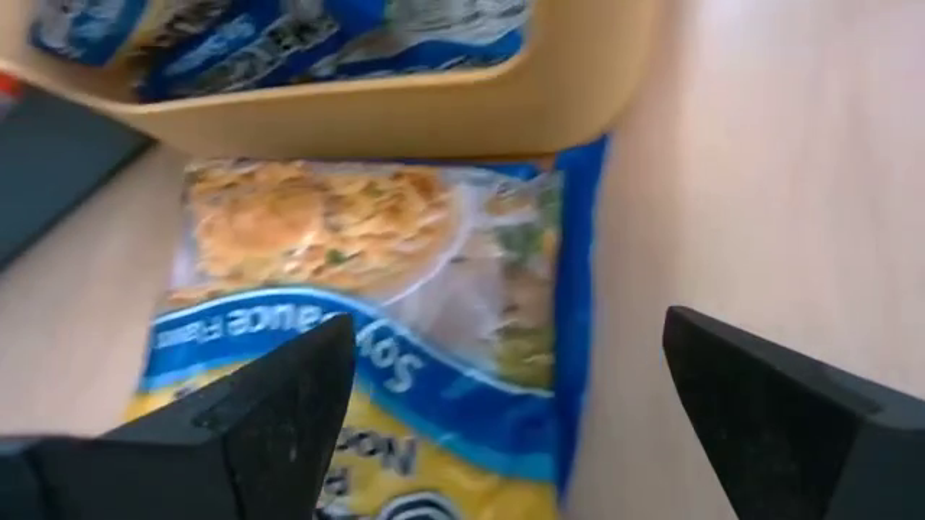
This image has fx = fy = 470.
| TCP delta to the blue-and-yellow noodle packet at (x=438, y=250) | left 0.016 meters / up 0.017 meters / forward 0.016 meters |
